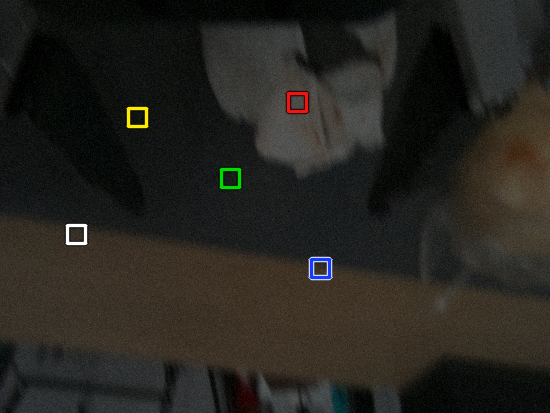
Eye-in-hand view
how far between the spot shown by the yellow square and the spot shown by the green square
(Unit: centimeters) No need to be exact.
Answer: 6
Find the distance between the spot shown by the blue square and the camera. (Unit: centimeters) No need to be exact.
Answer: 24
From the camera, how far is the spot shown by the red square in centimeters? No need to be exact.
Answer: 13
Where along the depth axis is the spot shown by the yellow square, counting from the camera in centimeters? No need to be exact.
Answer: 17
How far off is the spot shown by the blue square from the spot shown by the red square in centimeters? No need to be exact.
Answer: 14
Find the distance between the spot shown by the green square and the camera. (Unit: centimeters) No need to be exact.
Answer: 19
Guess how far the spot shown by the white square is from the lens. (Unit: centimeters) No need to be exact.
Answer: 23
